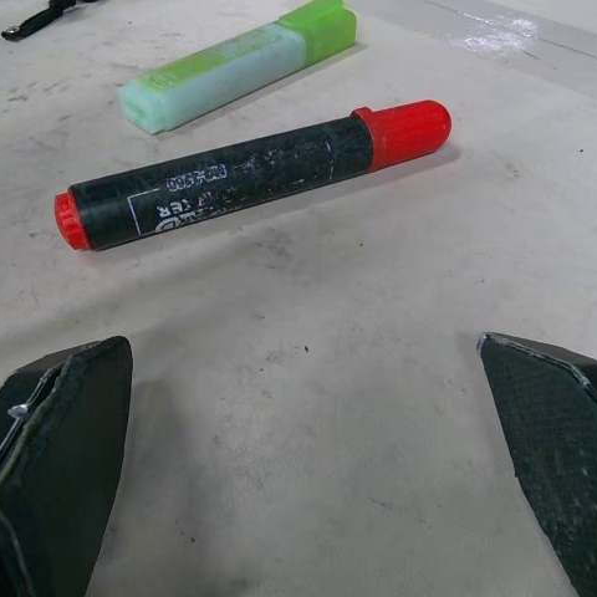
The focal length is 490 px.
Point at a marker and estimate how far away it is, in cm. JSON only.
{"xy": [123, 208], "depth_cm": 12.7}
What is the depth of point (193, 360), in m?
0.109
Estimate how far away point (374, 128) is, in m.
0.145
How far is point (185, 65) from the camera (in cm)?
17.4
